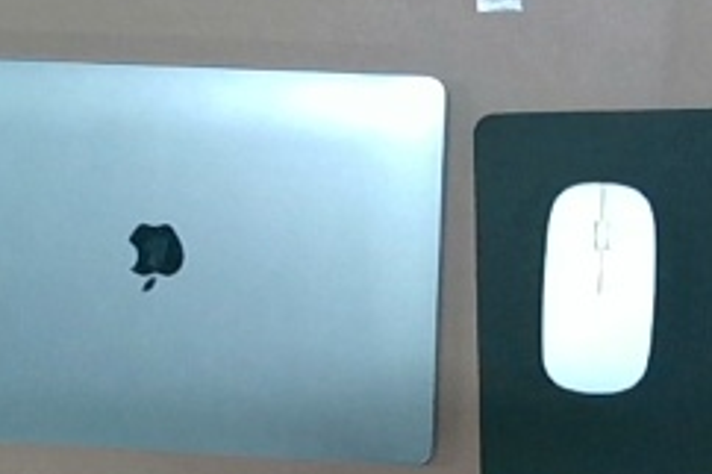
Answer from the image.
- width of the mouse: 60 mm
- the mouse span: 114 mm
